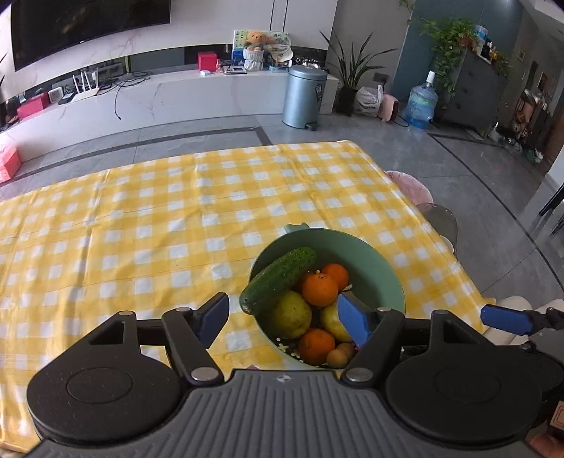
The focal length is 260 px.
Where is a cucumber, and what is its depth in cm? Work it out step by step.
Position in the image: (278, 278)
Opposite edges: (265, 267), (287, 290)
Apparent size = sqrt((287 - 265)^2 + (290 - 267)^2) = 32 px
Physical size: about 3.5 cm
Depth = focal length * physical size / apparent size = 260 * 3.5 / 32 = 28.4 cm
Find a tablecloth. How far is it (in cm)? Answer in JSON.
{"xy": [158, 218], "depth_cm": 44.1}
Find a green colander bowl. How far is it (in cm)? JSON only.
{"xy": [370, 253], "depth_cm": 35.2}
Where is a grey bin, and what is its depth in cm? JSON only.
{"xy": [305, 94], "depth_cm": 145.3}
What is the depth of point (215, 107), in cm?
154.7
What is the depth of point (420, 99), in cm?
189.5
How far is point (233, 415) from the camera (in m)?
0.047
